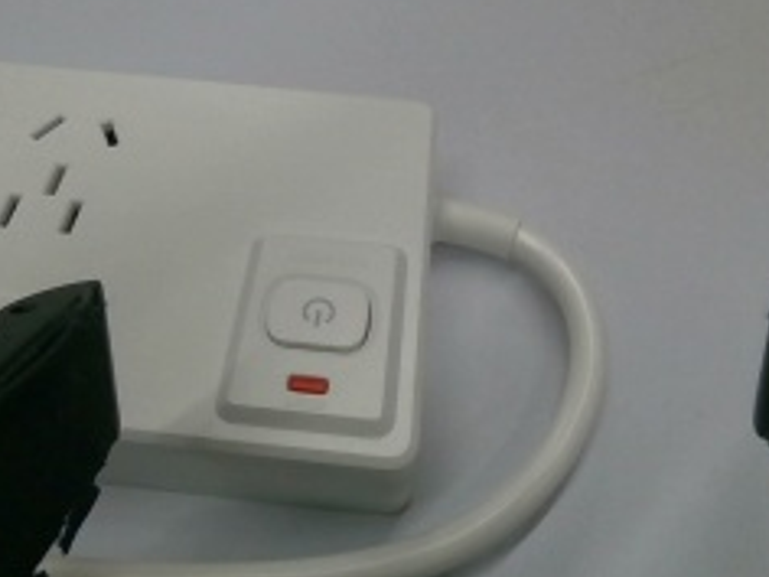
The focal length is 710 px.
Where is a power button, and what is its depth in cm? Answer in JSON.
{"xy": [317, 308], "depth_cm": 12.6}
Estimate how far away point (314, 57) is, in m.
0.208
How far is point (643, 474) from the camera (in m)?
0.139
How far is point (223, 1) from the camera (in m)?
0.221
